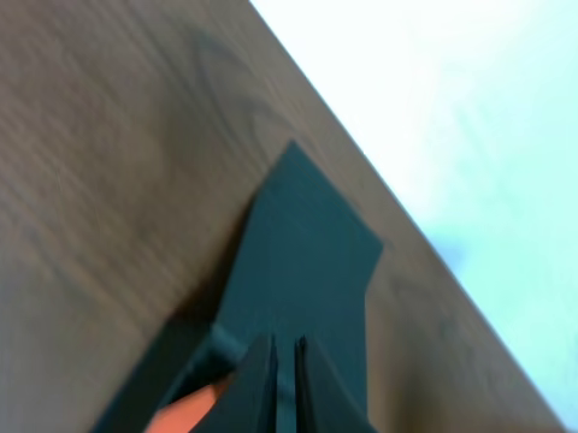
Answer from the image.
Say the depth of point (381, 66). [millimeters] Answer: 423
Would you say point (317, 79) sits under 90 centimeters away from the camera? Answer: Yes.
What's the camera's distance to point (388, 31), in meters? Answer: 0.391
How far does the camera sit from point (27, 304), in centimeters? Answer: 27.6
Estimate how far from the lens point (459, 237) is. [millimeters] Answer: 564
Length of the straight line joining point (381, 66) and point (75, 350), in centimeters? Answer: 39.3
